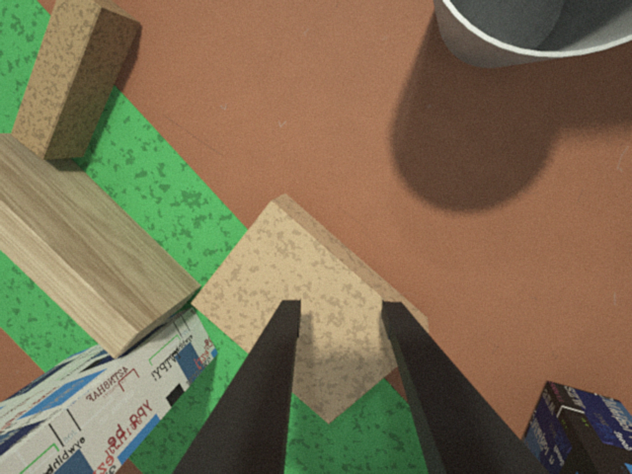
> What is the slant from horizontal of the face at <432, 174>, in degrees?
0
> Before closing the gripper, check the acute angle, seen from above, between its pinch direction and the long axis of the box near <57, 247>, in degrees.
42
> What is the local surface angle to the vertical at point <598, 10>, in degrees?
6
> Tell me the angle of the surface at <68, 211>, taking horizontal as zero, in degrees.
90
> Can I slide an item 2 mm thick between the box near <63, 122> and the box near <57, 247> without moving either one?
yes
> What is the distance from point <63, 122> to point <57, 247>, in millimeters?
67
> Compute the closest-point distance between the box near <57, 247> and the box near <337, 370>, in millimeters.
6
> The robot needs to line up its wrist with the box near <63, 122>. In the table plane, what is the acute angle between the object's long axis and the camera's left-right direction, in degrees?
54
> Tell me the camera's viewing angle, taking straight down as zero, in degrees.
21
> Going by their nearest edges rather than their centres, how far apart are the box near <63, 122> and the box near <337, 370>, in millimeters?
109
